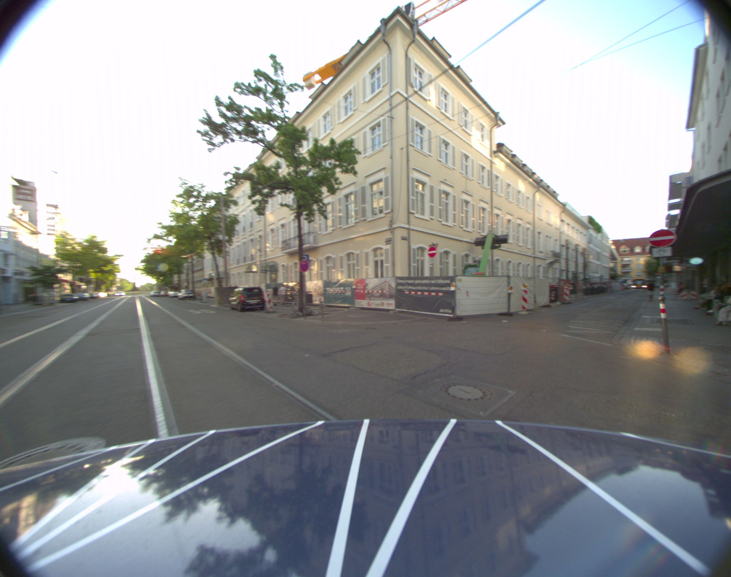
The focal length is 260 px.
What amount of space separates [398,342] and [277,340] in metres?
3.88

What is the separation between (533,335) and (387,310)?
8.07m

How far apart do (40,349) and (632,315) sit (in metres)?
23.7

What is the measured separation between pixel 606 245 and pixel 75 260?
12051 centimetres

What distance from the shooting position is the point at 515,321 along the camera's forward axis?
442 inches

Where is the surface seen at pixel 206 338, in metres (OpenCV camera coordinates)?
(-5.53, 1.62, 8.85)

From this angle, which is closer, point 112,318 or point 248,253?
point 112,318

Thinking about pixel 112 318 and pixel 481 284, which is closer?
pixel 481 284

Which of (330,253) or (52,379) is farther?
(330,253)

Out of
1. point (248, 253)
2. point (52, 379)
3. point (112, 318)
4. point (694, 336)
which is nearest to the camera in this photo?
point (52, 379)

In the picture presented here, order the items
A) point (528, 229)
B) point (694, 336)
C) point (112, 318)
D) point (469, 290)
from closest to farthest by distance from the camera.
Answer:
1. point (694, 336)
2. point (469, 290)
3. point (112, 318)
4. point (528, 229)

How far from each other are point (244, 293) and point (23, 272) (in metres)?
43.7

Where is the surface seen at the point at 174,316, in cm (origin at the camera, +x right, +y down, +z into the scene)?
(-1210, 159, 1618)

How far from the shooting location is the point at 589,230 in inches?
2115

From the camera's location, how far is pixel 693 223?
27.0 ft

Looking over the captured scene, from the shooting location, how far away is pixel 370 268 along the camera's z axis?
14.7 meters

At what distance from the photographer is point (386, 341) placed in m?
7.71

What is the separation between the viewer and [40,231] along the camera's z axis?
41.4 meters

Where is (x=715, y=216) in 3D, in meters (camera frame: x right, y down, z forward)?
(10.60, -2.26, 7.81)

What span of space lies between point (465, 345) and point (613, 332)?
5527mm

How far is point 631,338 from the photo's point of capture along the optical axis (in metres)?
7.37

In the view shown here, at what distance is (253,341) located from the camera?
8.12 metres

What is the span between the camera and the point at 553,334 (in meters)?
8.30
